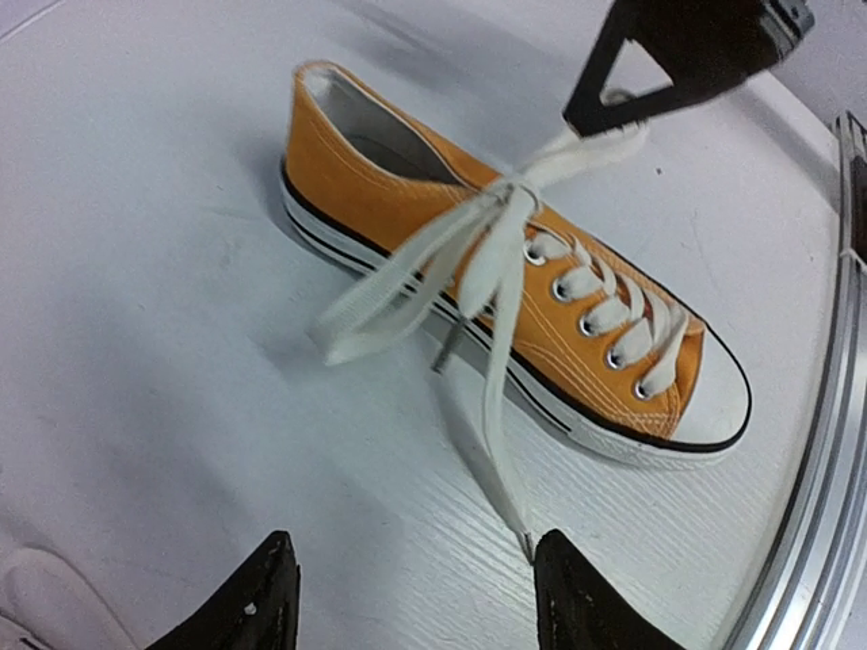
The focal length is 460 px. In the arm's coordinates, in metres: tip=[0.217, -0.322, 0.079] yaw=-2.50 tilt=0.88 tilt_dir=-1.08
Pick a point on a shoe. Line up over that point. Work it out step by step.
Shoe: pixel (600, 345)
Where the gripper would land: (386, 533)
Gap right in the picture ≈ 0.071 m
Gap up in the picture ≈ 0.064 m
Picture right, in the arm's axes = (cos(yaw), sin(yaw)) = (cos(-2.50), sin(-2.50)) = (-0.801, -0.598)
Picture up, in the arm's axes = (-sin(yaw), cos(yaw)) = (0.598, -0.801)
Move = gap right * picture right + gap up * picture up = 0.071 * (-0.801, -0.598) + 0.064 * (0.598, -0.801) = (-0.019, -0.094) m
Target = tip + move = (0.217, -0.322) + (-0.019, -0.094) = (0.198, -0.416) m
Length of the move = sqrt((-0.019)^2 + (-0.094)^2) = 0.096 m
Lined up before moving (within 0.02 m)? 0.096 >= 0.02, so no
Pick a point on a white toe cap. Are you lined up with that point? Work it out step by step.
White toe cap: pixel (711, 425)
Where the gripper would land: (386, 533)
Gap right in the picture ≈ 0.127 m
Gap up in the picture ≈ 0.033 m
Picture right, in the arm's axes = (cos(yaw), sin(yaw)) = (cos(-2.50), sin(-2.50)) = (-0.801, -0.598)
Picture up, in the arm's axes = (-sin(yaw), cos(yaw)) = (0.598, -0.801)
Move = gap right * picture right + gap up * picture up = 0.127 * (-0.801, -0.598) + 0.033 * (0.598, -0.801) = (-0.082, -0.102) m
Target = tip + move = (0.217, -0.322) + (-0.082, -0.102) = (0.135, -0.424) m
Length of the move = sqrt((-0.082)^2 + (-0.102)^2) = 0.131 m
Lined up (within 0.02 m)? 0.131 >= 0.02, so no
